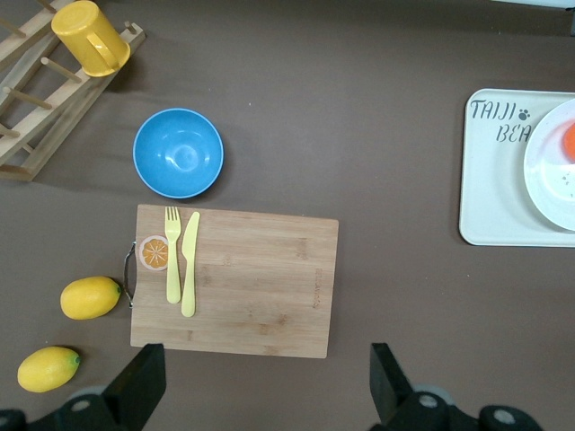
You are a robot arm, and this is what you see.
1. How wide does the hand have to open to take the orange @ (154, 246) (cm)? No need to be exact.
5
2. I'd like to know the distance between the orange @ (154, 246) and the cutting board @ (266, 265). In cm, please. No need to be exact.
18
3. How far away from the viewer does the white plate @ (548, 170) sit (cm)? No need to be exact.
60
